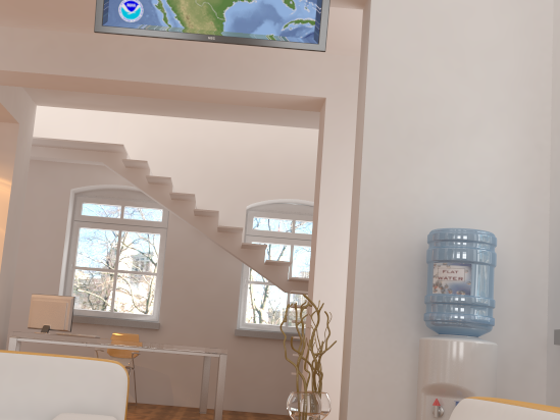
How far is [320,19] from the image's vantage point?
537cm

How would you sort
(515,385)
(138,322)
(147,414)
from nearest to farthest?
(515,385) → (147,414) → (138,322)

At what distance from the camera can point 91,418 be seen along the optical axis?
3.67 meters

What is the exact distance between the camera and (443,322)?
16.0 feet

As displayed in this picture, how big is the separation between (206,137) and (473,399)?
29.4 ft

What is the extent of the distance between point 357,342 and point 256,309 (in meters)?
8.52

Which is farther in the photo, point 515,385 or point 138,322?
point 138,322

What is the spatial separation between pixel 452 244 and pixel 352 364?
91cm

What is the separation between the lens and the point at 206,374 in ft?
34.4

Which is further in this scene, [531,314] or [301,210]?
[301,210]

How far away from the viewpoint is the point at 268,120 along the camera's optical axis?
1049cm

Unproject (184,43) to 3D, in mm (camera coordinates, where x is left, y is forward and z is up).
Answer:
(851, 7952, 1479)

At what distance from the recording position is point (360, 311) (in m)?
5.24

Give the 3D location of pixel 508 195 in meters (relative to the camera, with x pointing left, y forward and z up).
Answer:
(-1.35, 5.40, 0.09)

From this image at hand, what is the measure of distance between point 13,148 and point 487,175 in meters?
6.01

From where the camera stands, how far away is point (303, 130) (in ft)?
39.3

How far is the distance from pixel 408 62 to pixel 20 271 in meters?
7.42

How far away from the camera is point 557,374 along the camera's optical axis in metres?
5.09

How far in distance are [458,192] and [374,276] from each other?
2.34 feet

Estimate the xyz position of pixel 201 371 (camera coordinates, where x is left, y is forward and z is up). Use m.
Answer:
(0.99, 11.41, -2.03)

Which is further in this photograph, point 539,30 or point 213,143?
point 213,143

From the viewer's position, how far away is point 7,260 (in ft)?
32.2

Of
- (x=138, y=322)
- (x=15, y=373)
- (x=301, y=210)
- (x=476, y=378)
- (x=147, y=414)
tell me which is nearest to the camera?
(x=15, y=373)
